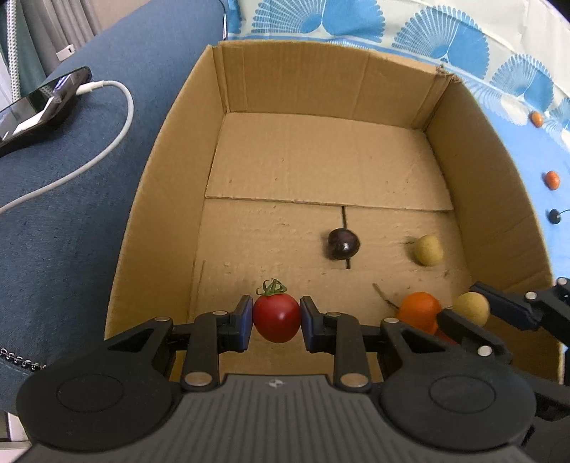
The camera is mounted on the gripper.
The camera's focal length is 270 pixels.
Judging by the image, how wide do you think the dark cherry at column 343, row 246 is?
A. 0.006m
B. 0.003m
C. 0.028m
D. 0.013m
C. 0.028m
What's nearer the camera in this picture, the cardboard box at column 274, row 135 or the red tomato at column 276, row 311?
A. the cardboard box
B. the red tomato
B. the red tomato
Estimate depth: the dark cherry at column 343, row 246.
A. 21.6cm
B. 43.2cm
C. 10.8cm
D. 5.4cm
A. 21.6cm
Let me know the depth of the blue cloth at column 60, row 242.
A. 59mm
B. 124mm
B. 124mm
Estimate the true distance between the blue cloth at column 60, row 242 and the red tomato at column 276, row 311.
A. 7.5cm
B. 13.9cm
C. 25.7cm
B. 13.9cm
